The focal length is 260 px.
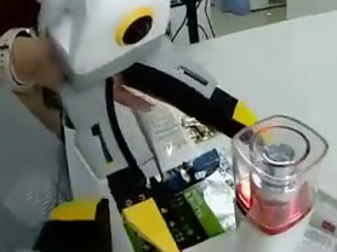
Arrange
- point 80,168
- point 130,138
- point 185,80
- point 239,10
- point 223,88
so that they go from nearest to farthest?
point 185,80, point 80,168, point 130,138, point 223,88, point 239,10

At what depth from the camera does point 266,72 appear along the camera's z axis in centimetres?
48.3

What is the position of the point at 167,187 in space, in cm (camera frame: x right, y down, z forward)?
(-0.4, 7.3, 30.5)

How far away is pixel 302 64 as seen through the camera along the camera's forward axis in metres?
0.481

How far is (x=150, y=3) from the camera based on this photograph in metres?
0.135

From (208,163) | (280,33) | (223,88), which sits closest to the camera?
(208,163)

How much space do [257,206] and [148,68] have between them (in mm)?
122

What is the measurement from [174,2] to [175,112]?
1.089 ft

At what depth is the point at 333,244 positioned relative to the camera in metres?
0.185

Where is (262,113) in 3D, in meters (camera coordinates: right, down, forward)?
(0.147, -0.019, 0.382)

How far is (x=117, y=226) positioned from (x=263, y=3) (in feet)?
13.135

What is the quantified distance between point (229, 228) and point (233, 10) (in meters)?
3.732

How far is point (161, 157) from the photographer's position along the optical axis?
335mm

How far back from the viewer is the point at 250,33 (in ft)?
2.234

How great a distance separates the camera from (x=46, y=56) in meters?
0.170

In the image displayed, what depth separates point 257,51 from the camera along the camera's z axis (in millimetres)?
574

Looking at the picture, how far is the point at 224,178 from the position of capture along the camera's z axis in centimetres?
29.8

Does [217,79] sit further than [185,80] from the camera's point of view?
Yes

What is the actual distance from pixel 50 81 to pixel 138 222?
0.394ft

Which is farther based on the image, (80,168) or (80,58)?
(80,168)

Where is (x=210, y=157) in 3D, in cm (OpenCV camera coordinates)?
(5.3, 4.2, 32.9)

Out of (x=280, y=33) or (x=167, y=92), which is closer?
(x=167, y=92)

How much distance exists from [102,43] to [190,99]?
3.20 inches
